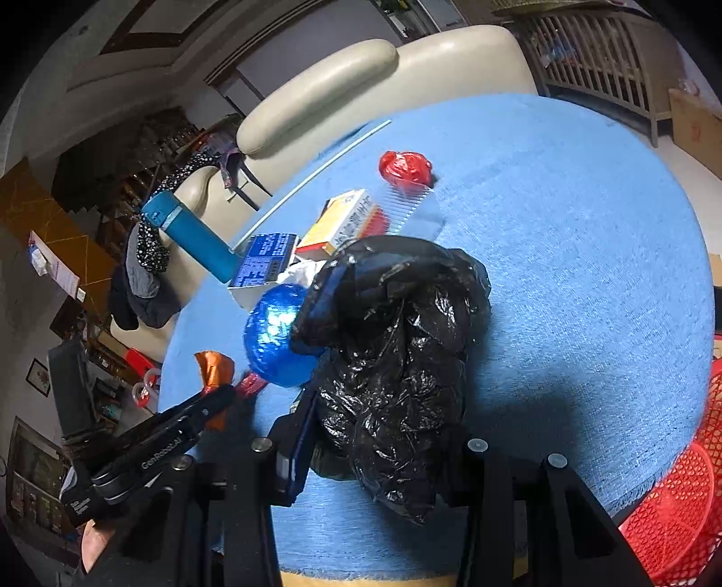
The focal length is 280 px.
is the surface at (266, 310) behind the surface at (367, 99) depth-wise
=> no
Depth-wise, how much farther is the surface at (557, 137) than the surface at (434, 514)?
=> Just about 101 millimetres.
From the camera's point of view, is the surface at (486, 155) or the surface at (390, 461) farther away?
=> Looks like the surface at (486, 155).
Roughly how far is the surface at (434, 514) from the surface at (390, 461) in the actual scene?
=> The distance is about 60 millimetres.
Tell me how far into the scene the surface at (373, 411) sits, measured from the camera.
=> 92 millimetres or so.
